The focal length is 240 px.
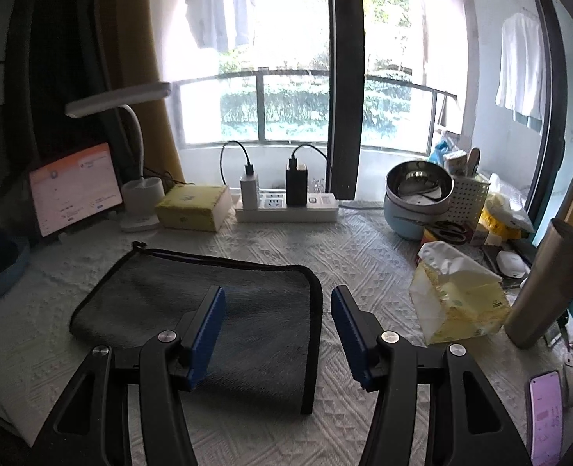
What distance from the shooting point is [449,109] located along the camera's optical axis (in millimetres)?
1580

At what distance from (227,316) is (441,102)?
2.352 m

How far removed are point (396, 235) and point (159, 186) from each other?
463 mm

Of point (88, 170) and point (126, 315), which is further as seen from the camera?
point (88, 170)

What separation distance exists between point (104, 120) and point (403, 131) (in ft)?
7.000

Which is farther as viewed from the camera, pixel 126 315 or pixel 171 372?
pixel 126 315

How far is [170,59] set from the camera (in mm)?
429

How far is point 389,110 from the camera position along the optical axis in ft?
5.680

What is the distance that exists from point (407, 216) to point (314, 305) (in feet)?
0.649

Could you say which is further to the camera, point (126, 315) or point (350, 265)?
point (350, 265)

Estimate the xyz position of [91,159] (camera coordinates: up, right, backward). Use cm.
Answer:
(16.7, -45.0, -40.1)

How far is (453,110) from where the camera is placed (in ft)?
5.076

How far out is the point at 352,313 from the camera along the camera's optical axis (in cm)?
9.4

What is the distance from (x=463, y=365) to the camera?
5.5cm

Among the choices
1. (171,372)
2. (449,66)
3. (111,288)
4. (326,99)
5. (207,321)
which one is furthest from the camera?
(449,66)

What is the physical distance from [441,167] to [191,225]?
1.485ft

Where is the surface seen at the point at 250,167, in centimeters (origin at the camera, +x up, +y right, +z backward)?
(11.6, -6.4, -41.4)

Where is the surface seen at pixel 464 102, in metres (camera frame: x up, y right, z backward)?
(1.086, 1.532, -1.394)

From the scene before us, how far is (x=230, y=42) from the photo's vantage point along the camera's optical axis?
42.8 centimetres

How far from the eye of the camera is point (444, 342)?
0.205 meters

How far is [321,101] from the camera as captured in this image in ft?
1.722

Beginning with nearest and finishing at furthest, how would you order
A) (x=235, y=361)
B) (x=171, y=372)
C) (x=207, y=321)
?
(x=171, y=372) → (x=207, y=321) → (x=235, y=361)

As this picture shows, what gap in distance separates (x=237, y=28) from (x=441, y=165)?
53.4 centimetres
